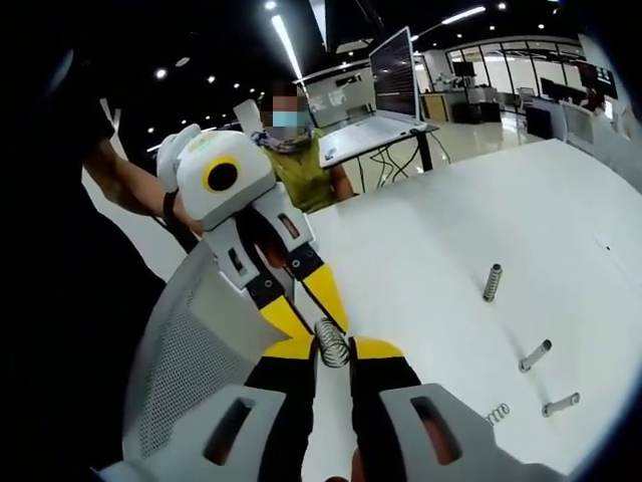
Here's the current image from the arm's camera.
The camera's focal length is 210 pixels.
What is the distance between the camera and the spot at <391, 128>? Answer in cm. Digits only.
44.9
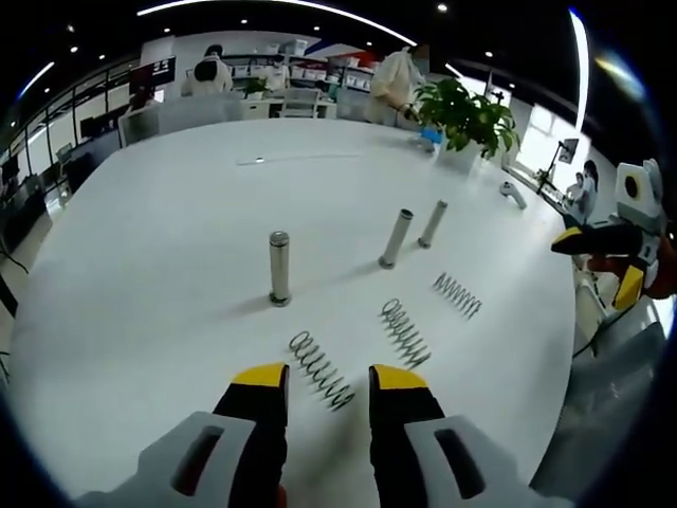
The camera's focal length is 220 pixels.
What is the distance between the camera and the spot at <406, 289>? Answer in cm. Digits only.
19.1
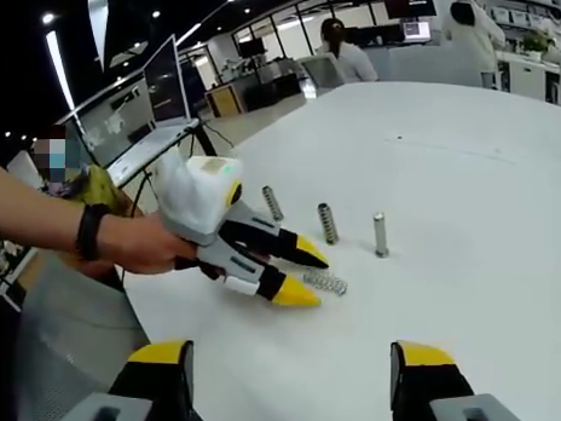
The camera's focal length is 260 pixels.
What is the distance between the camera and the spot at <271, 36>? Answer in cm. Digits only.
510.1
